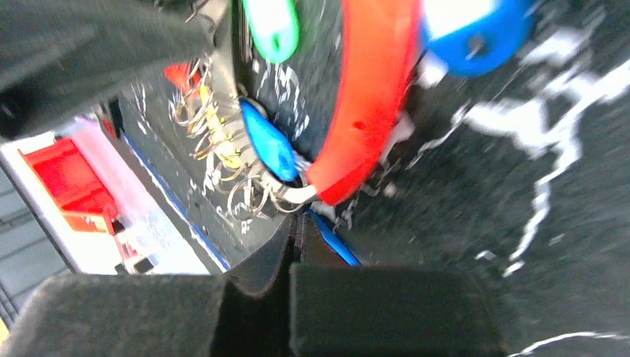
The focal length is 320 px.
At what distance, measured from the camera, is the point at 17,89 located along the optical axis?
11.1 cm

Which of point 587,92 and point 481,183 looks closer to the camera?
point 587,92

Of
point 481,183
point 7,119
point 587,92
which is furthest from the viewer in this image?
point 7,119

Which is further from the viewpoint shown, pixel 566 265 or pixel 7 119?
pixel 7 119

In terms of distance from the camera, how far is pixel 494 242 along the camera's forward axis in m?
0.093

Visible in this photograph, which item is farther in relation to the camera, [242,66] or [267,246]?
[242,66]

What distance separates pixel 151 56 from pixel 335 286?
118mm

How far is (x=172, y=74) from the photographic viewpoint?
170 millimetres

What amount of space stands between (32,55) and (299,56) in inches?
3.27

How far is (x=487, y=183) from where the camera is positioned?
0.284 ft

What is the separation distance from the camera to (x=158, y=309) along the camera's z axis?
31 millimetres

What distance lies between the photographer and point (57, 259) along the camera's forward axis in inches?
70.16

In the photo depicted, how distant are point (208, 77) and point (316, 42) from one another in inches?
2.66

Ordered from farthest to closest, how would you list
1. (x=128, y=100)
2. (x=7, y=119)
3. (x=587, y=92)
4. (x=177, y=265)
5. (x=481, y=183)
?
1. (x=177, y=265)
2. (x=128, y=100)
3. (x=7, y=119)
4. (x=481, y=183)
5. (x=587, y=92)

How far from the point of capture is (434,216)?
104mm

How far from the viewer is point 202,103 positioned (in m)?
0.169

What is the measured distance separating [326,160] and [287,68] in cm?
3.8

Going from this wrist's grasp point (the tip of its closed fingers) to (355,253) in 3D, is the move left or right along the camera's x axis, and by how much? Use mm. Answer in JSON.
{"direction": "right", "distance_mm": 26}

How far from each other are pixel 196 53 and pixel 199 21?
0.75 inches

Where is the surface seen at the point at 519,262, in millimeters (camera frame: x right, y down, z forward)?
(58, 23, 91)

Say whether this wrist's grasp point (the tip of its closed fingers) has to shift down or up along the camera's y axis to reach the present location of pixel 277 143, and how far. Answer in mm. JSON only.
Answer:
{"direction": "up", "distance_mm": 33}

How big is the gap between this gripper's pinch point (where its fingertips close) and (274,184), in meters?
0.020

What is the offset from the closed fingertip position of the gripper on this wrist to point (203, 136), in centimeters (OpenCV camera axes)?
(-6.0, -4.5, 4.4)

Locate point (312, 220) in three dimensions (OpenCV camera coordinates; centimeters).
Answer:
(-0.1, 1.6, 13.1)

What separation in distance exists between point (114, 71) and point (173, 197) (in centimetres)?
20.4

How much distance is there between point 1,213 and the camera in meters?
1.741

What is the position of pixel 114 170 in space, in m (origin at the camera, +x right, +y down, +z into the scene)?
(-0.284, -0.016, 0.450)
